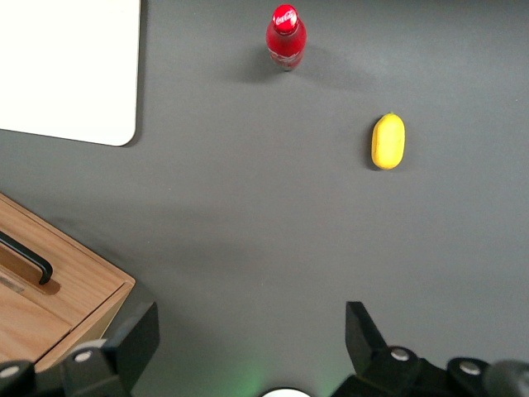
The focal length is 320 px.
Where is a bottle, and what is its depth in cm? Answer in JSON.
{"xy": [285, 32], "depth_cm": 34.7}
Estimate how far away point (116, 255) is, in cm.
60.1
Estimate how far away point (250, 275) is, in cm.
59.6
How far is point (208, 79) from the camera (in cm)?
52.1
